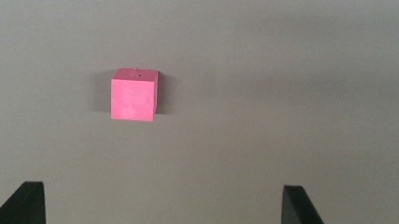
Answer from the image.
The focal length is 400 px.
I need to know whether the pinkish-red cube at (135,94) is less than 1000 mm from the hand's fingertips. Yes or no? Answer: Yes
